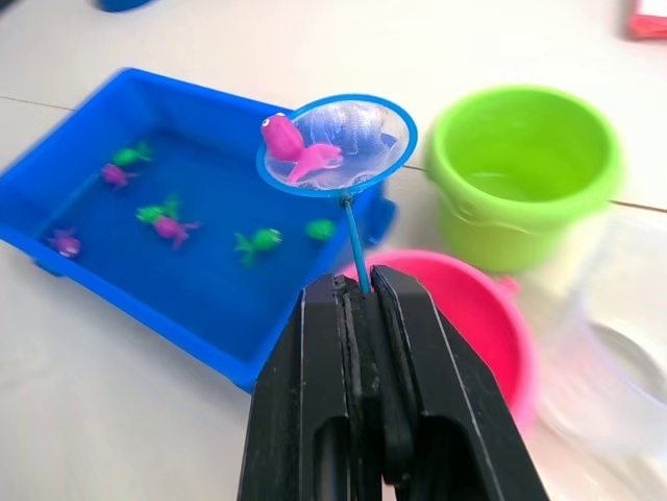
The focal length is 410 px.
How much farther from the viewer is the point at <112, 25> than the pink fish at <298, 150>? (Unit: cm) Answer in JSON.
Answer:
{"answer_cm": 42.4}
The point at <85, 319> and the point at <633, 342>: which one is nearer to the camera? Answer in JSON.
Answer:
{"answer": "point at <633, 342>"}
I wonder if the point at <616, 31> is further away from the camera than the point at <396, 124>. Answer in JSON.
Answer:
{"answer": true}
